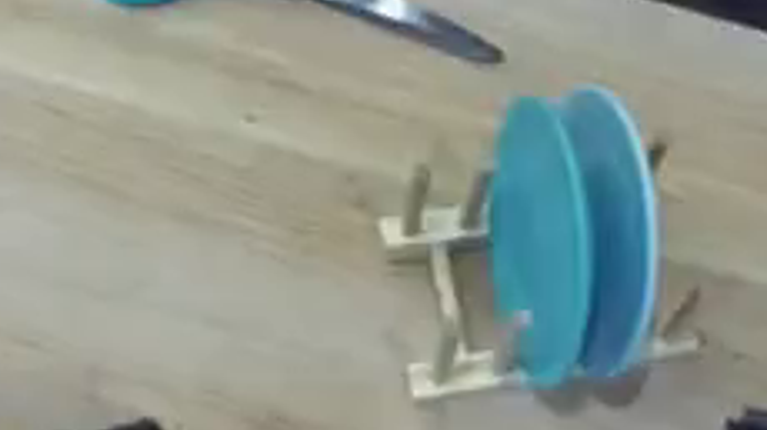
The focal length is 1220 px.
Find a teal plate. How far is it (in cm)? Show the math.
Position in the image: (535, 198)
Endpoints: (533, 97), (550, 387)
Apparent size = √((550 − 533)² + (387 − 97)²) = 290 px
Physical size ≈ 11.0 cm
Distance from the camera = focal length × physical size ÷ apparent size = 1220 × 11.0 ÷ 290 = 46.3 cm
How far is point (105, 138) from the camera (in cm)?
54.7
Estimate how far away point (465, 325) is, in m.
0.53
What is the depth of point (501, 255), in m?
0.51
